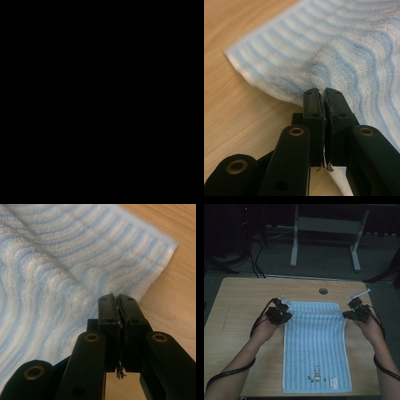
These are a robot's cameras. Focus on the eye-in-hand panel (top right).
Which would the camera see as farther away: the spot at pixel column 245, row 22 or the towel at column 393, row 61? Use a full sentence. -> Seen from the camera, of the spot at pixel column 245, row 22 and the towel at column 393, row 61 the further one is the spot at pixel column 245, row 22.
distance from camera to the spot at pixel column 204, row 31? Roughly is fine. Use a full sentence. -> Relative to the camera, the spot at pixel column 204, row 31 sits at a depth of 243 millimeters.
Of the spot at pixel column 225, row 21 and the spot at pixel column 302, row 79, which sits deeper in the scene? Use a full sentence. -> Measured from the camera, the farther of the spot at pixel column 225, row 21 and the spot at pixel column 302, row 79 is the spot at pixel column 225, row 21.
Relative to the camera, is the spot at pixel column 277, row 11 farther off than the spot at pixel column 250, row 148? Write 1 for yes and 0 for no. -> 1
